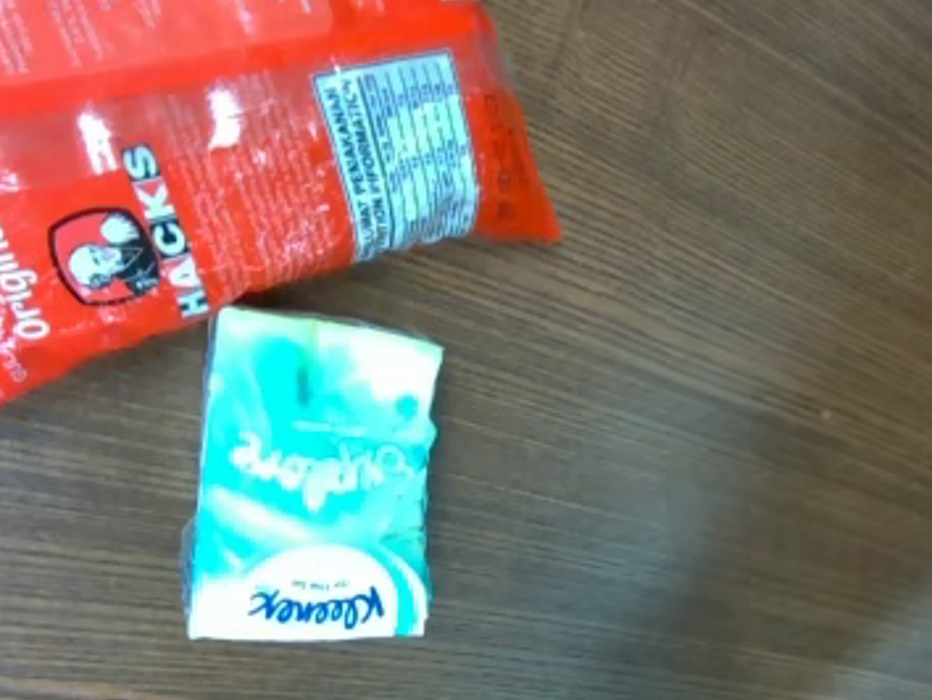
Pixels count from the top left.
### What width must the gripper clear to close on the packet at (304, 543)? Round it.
About 2 in.

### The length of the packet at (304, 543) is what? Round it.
About 3 in.

